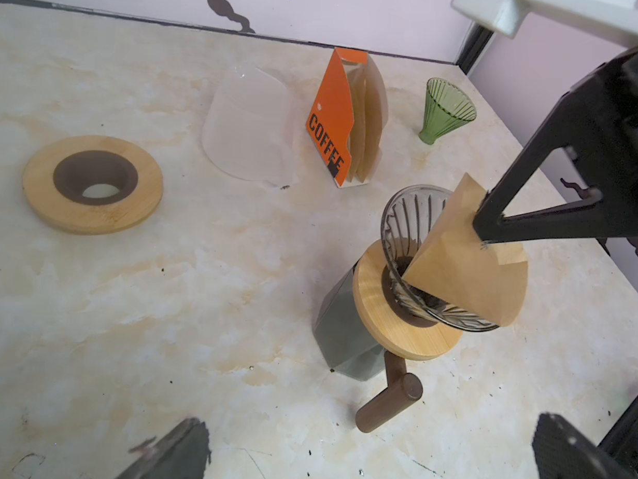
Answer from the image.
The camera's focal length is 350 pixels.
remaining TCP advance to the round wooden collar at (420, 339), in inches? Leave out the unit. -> 5.5
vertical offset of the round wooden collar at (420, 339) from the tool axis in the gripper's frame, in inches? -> 3.5 down
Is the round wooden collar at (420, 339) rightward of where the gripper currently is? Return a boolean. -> true
